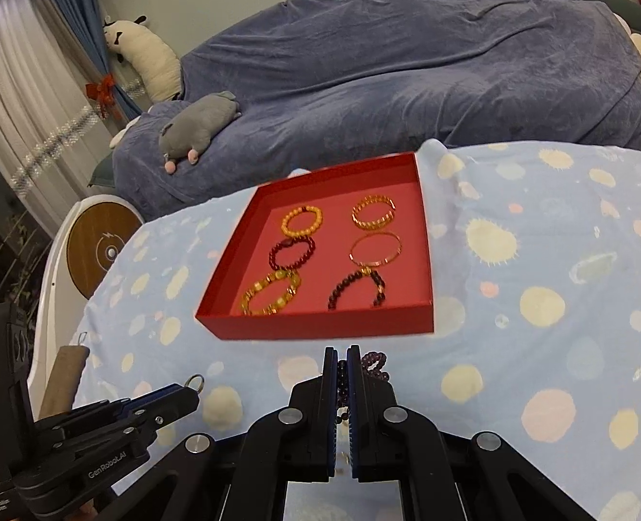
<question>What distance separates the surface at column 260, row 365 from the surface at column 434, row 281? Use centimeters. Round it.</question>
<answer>That's roughly 19 cm.</answer>
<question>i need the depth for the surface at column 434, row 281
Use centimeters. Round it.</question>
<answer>Maybe 28 cm.</answer>
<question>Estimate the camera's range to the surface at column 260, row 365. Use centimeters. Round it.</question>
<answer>29 cm or so.</answer>
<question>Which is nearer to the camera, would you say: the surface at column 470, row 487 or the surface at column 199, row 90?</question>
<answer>The surface at column 470, row 487 is closest.</answer>
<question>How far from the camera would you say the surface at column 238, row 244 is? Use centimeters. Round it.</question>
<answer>I'd estimate 39 cm.</answer>
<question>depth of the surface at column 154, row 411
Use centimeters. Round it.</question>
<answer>14 cm, roughly.</answer>
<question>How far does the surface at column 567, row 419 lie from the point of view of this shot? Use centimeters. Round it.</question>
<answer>14 cm.</answer>
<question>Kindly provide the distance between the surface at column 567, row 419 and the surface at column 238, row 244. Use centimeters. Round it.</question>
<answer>About 41 cm.</answer>
